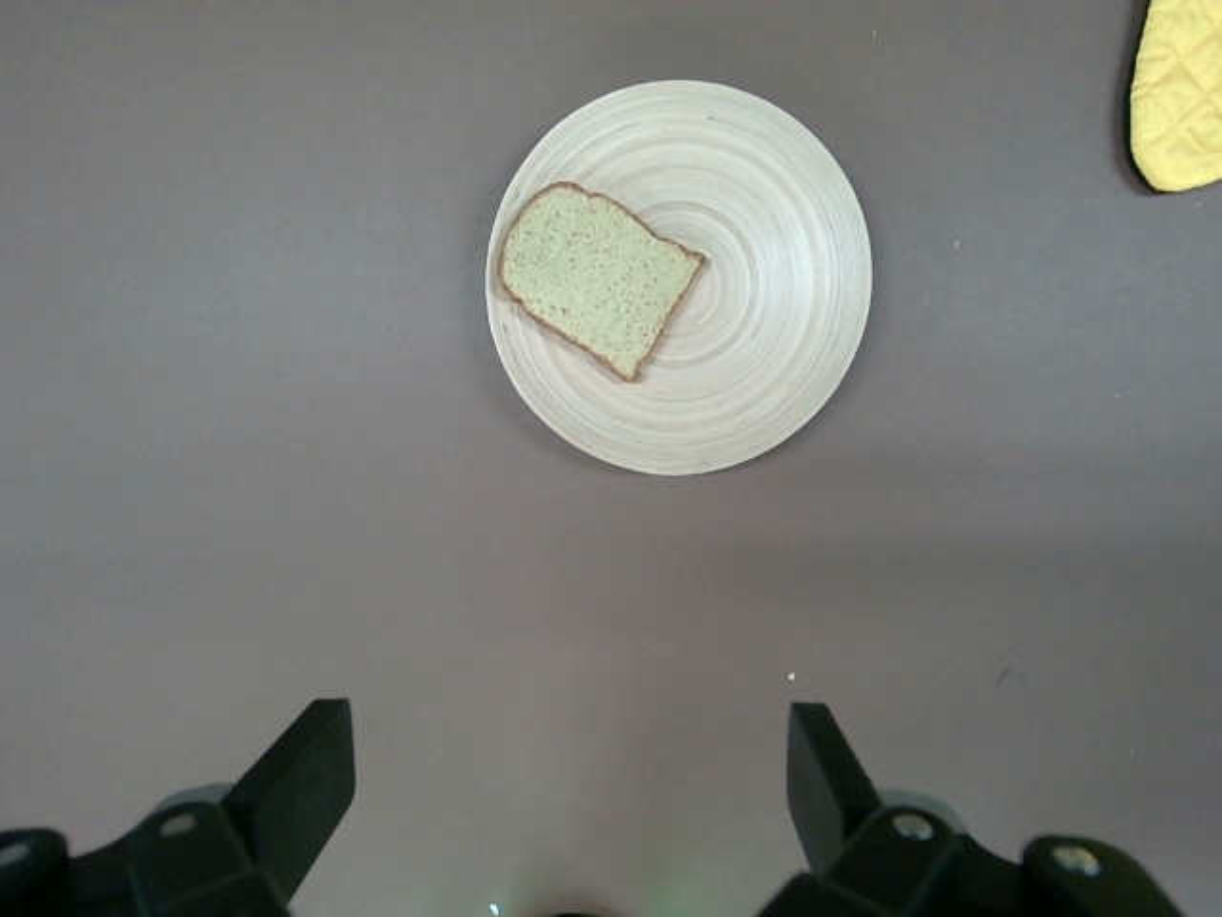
Operator: Hey, quick one: which is bigger in the real world, the plate seen at (x=707, y=161) or the bread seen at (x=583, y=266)?
Robot: the plate
Operator: What 3D move in camera directions (left/right, up/down, forward/back) takes the plate seen at (x=707, y=161) to the position of the bread seen at (x=583, y=266)?
Robot: 98 millimeters to the left, 86 millimeters down, 7 millimeters back
